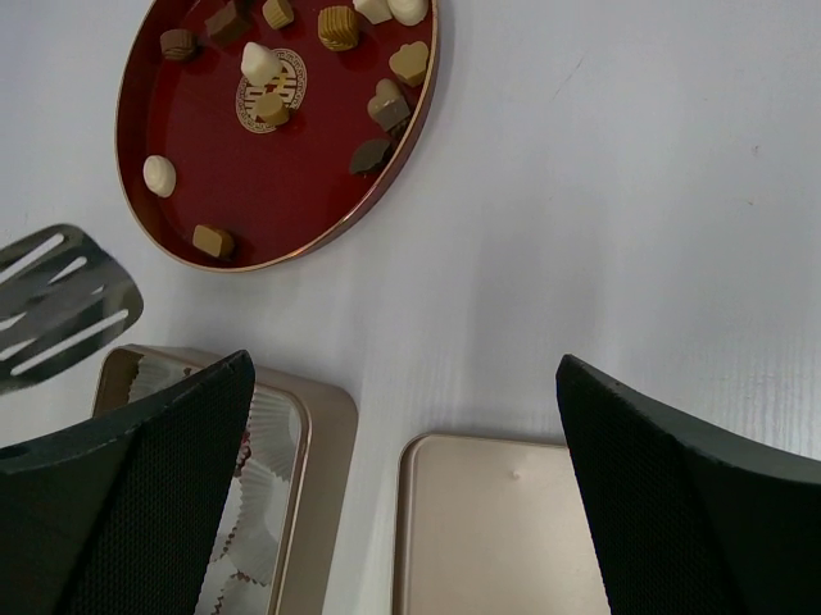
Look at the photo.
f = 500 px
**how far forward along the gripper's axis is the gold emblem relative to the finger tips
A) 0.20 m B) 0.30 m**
B

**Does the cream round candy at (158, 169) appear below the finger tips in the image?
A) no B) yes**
A

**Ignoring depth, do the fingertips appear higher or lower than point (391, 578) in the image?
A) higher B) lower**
A

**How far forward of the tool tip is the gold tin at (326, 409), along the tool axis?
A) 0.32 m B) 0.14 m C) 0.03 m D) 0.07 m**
D

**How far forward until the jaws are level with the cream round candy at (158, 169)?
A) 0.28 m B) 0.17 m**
A

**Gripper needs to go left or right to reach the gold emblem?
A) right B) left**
B

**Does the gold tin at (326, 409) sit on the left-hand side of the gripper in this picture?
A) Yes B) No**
A

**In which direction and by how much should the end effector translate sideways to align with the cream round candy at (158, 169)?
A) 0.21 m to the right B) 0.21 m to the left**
B

